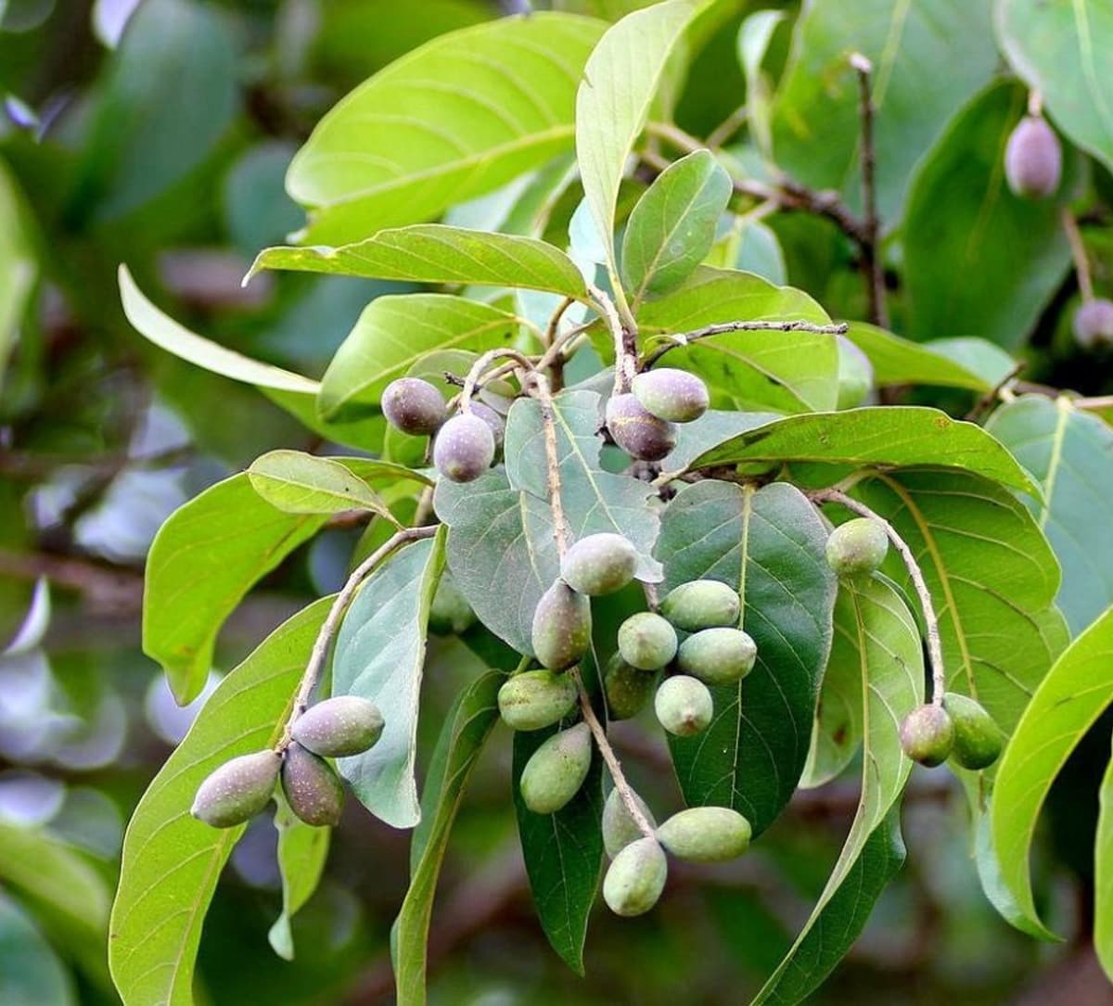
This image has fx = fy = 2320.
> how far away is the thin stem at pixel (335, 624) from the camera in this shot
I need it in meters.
The camera is 0.651 meters from the thin stem at pixel (335, 624).
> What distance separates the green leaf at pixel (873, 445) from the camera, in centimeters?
67.2 centimeters.
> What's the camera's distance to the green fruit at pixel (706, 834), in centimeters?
Roughly 60.3 centimeters from the viewpoint.
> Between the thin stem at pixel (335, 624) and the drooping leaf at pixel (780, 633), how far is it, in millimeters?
About 127 millimeters, straight-line.
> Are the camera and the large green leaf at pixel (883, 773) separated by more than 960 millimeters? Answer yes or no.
no
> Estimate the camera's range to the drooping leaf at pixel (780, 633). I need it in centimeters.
Estimated at 66.5 centimeters.
